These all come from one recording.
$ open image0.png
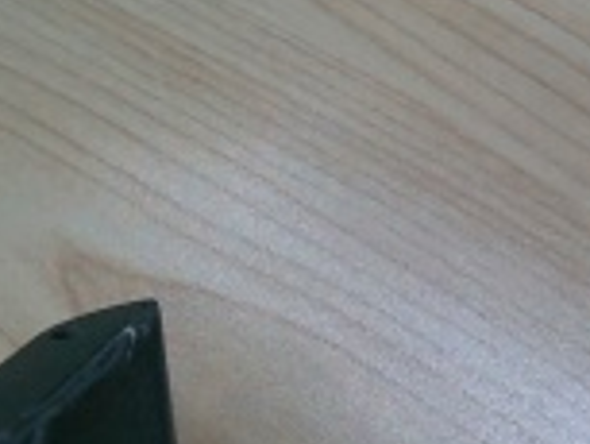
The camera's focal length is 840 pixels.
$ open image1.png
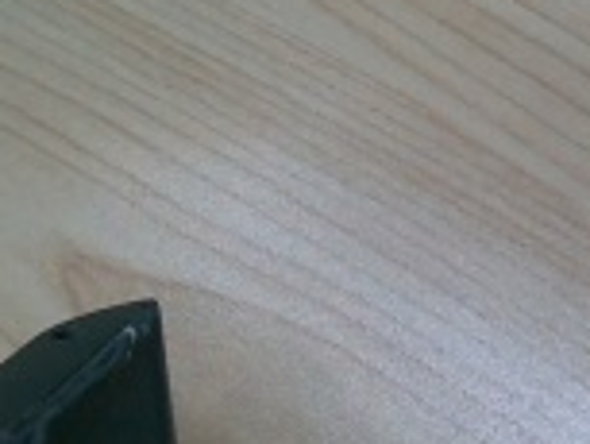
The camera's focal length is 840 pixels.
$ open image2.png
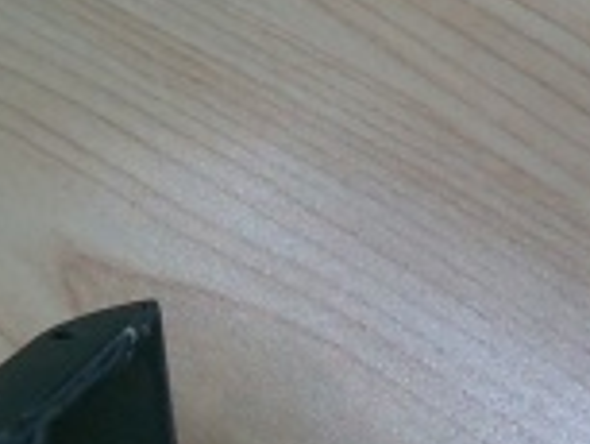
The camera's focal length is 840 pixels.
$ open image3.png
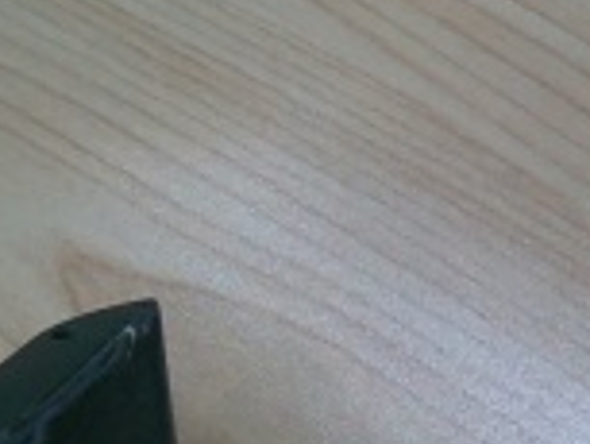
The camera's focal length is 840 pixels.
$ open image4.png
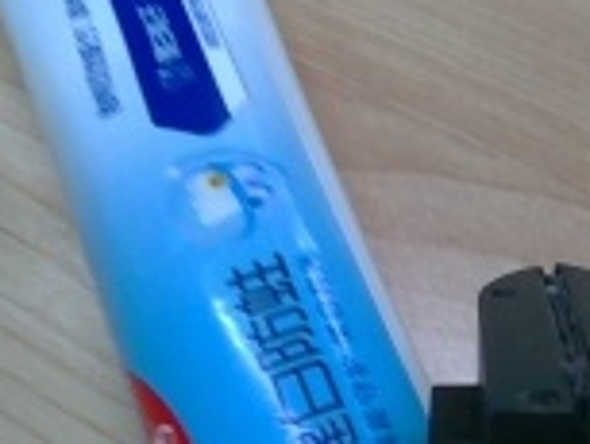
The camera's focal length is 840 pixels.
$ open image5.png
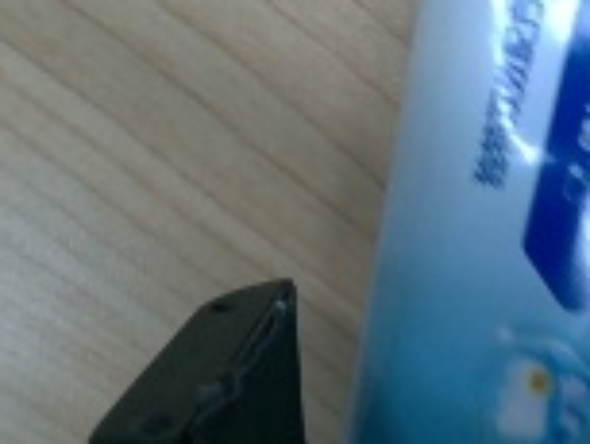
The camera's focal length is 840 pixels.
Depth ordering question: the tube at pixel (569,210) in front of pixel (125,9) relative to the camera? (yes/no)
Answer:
yes
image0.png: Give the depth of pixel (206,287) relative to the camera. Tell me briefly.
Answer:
Roughly 11.6 cm.
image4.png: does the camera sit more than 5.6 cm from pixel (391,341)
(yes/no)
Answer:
yes
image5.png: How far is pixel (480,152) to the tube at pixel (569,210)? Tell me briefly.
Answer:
It comes to 1.2 cm.
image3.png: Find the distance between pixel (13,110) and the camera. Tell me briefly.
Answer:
Maybe 13.9 cm.
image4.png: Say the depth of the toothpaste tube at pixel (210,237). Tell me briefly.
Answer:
That's 11.7 cm.
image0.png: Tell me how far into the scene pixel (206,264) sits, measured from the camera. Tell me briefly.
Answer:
It's about 11.8 cm away.
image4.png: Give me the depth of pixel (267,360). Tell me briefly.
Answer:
It's roughly 10.5 cm from the lens.
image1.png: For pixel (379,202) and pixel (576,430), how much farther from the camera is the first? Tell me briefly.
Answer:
I'd say 2.3 cm.
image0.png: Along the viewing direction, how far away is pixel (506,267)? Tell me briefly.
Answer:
Its depth is about 10.8 cm.
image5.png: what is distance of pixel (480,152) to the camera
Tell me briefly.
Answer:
It's about 9.6 cm away.
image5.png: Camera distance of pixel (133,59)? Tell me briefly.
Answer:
Roughly 13.7 cm.
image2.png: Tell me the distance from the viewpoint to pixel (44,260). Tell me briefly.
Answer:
Roughly 12.3 cm from the viewpoint.
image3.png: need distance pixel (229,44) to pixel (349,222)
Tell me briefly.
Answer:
Best guess: 3.9 cm.
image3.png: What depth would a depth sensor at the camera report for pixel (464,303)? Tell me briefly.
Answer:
Pixel (464,303) sits about 10.7 cm away.
